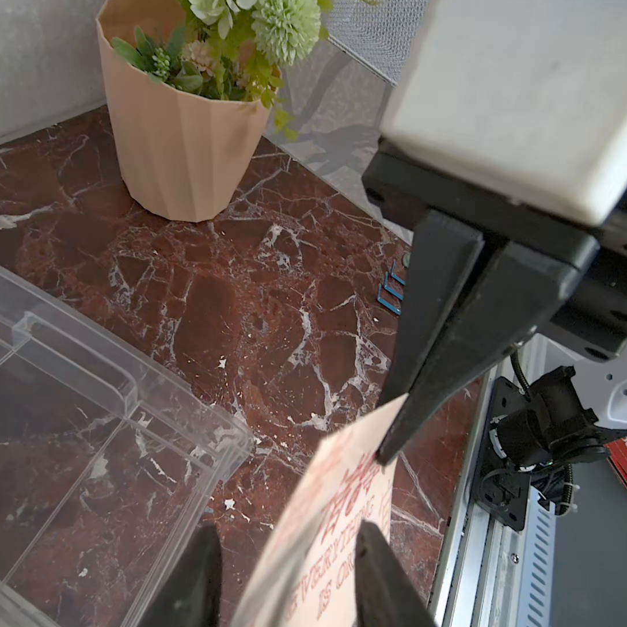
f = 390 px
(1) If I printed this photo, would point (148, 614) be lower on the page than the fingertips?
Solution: yes
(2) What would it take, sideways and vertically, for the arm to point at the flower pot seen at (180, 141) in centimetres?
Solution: left by 11.7, up by 6.3
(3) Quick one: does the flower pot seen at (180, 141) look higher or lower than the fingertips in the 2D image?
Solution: higher
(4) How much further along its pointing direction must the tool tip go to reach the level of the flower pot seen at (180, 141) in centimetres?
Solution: 39.7
